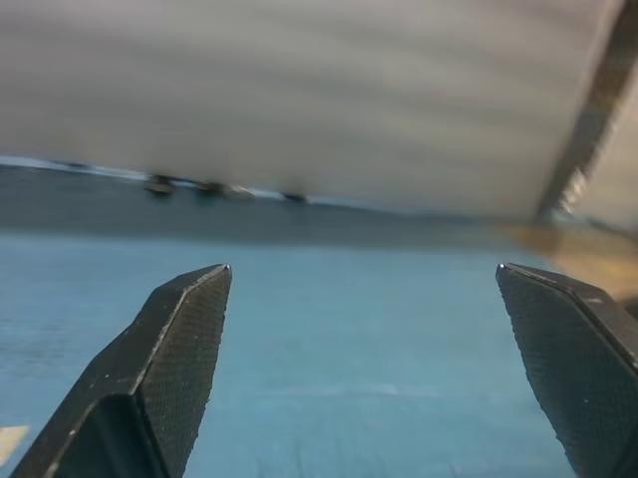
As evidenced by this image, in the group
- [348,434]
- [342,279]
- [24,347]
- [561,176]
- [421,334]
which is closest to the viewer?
[348,434]

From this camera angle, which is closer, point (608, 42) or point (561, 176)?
point (608, 42)

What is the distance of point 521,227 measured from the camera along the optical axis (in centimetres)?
80.8

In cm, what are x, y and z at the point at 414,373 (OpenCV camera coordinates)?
(7.1, 9.9, 29.4)

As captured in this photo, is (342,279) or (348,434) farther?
(342,279)

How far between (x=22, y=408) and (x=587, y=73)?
0.944 m

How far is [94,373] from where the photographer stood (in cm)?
6.3

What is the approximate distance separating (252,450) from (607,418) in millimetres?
185

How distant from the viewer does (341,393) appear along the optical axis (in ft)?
0.855

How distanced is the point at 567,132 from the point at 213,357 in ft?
2.945

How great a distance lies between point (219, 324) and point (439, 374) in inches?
9.58

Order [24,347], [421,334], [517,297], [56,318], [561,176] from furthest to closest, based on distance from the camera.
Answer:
[561,176] > [421,334] > [56,318] > [24,347] > [517,297]

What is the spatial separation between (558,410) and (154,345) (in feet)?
0.257

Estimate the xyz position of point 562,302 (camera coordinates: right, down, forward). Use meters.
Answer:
(0.048, 0.012, 0.077)

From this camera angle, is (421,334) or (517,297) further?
(421,334)

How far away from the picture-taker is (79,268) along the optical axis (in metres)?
0.364

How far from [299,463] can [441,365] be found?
150mm

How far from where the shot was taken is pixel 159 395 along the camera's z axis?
0.065m

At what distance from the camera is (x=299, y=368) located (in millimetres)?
278

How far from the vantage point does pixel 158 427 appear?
0.210 ft

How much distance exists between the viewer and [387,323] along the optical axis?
0.358m

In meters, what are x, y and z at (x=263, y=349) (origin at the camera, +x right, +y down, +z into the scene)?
(-0.042, 0.080, 0.294)

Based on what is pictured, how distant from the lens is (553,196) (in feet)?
2.723
